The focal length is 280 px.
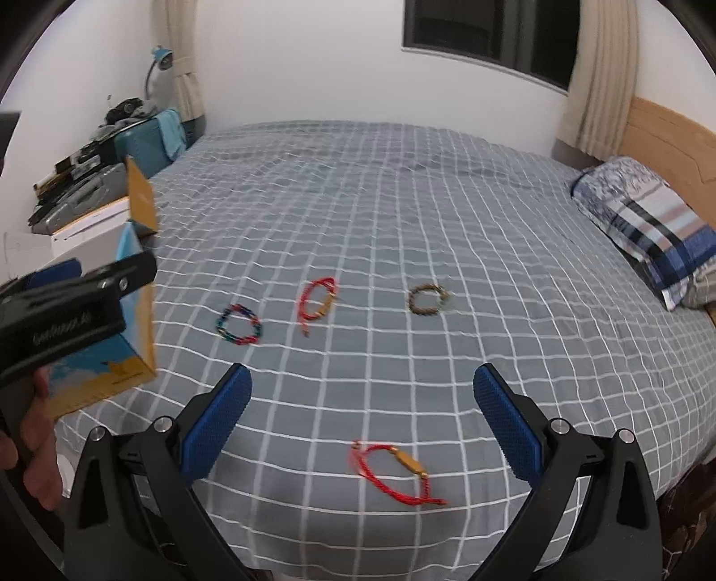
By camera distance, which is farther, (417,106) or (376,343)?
(417,106)

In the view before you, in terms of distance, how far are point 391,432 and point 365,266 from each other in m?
0.259

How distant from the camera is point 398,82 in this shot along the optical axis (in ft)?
2.963

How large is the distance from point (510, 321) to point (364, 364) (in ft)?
0.735

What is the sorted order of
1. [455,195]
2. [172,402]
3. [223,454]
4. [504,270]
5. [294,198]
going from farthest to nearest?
1. [455,195]
2. [294,198]
3. [504,270]
4. [172,402]
5. [223,454]

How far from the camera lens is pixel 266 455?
8.70 inches

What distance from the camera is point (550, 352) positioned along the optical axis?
32.2 centimetres

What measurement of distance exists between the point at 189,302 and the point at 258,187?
0.450 meters

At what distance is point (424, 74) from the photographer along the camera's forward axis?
0.865m

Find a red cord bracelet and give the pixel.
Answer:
(316,298)

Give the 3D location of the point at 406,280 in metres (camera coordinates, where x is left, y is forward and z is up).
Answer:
(-0.062, 0.414, 0.016)

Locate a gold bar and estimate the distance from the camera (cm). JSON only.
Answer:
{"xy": [409, 462], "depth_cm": 21.7}

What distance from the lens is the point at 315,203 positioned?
0.616 m

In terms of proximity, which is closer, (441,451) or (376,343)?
(441,451)

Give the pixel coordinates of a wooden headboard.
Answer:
[672, 135]

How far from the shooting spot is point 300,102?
0.984 m

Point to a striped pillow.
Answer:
(649, 228)

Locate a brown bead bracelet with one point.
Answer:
(428, 298)

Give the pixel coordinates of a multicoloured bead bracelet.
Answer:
[238,325]

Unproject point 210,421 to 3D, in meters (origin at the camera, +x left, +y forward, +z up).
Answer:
(0.049, 0.070, -0.041)

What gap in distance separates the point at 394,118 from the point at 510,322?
1.030 metres

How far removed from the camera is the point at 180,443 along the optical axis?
5.7 centimetres

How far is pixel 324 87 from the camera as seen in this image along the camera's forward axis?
0.935 m
